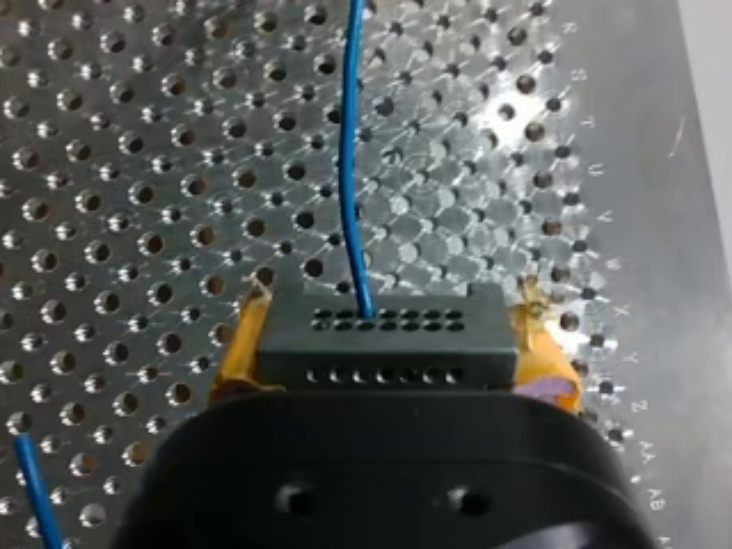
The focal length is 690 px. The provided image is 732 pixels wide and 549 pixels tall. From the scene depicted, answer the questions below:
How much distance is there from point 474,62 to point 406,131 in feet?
0.137

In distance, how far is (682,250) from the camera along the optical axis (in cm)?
29.9

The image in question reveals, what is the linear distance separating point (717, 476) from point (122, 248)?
0.272 meters

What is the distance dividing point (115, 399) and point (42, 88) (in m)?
0.128

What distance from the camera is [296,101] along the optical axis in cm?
29.1

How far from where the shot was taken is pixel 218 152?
289 millimetres

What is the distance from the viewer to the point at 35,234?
0.924ft

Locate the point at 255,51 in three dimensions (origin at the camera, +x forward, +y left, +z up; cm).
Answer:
(29.3, 4.6, 9.3)

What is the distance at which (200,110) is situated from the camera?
0.291m

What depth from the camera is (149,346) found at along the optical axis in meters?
0.282

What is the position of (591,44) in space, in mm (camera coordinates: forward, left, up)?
(303, -99, 101)

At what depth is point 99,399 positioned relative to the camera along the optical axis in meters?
0.281

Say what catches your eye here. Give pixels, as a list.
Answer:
- black connector (406, 314)
- blue cable (348, 161)

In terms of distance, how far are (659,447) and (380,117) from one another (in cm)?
18.7

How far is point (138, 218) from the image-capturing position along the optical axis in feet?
0.934
